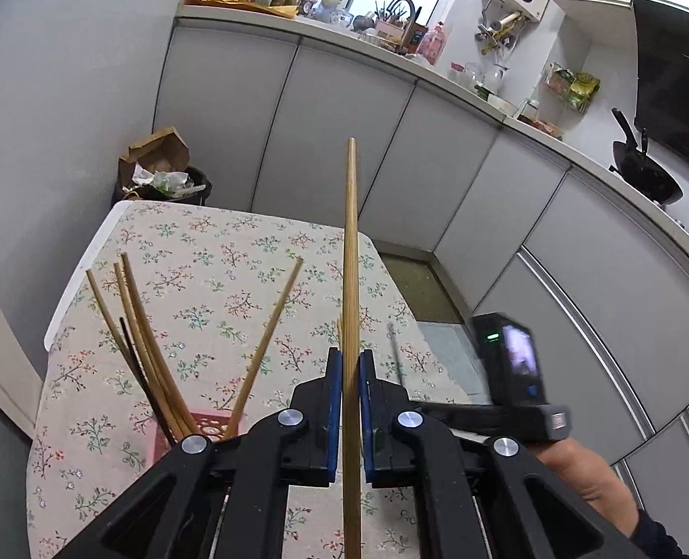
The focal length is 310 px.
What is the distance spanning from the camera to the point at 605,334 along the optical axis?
577 mm

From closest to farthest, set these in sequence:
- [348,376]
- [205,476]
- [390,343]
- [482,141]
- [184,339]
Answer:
[205,476] < [348,376] < [184,339] < [390,343] < [482,141]

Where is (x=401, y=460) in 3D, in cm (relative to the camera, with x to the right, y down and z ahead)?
(1.4, 4.4, 6.5)

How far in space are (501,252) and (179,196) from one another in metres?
1.013

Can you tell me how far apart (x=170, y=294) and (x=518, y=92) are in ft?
5.536

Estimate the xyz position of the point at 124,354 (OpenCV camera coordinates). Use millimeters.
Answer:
(-157, 52, 173)

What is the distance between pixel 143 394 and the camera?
28.2 centimetres

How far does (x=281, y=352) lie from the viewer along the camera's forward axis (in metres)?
0.407

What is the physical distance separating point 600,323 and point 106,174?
1.312 m

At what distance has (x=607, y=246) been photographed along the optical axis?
59.6 cm

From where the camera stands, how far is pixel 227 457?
6.7cm

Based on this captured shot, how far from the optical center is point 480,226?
109.7 cm

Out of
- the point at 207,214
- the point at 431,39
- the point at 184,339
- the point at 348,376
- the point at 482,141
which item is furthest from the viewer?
the point at 431,39

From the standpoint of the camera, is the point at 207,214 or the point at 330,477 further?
the point at 207,214

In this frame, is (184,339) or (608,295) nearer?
(184,339)

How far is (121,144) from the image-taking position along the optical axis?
592 millimetres

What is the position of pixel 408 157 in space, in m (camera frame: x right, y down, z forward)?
(0.230, -0.445, 1.040)

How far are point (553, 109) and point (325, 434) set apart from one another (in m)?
1.773

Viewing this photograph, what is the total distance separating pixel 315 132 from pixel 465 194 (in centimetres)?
67.0

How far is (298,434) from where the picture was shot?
0.073m

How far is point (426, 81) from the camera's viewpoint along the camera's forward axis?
0.850 meters

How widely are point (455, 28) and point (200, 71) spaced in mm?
1314

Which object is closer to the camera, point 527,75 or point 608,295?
point 608,295
